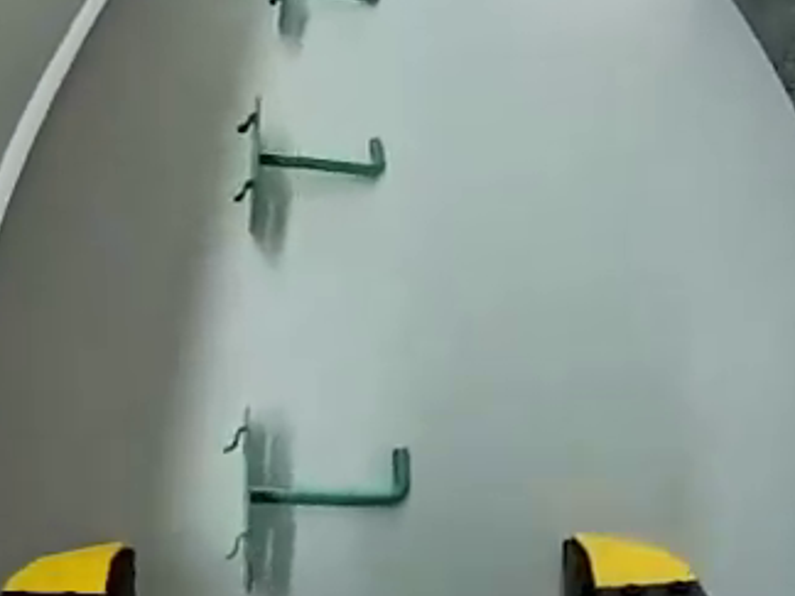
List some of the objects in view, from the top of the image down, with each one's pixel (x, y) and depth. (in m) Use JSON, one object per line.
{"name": "green metal hook", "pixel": [261, 160], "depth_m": 0.161}
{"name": "green metal hook", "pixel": [244, 440], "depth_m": 0.131}

